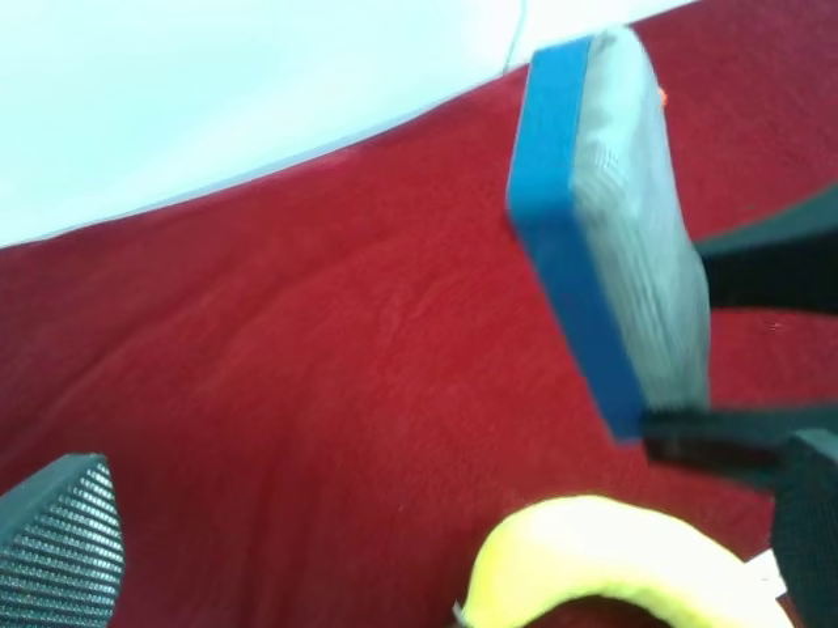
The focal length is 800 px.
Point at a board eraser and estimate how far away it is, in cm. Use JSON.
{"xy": [595, 209], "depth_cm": 16.6}
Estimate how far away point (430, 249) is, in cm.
51.7
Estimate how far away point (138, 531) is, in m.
0.40
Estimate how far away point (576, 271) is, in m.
0.18
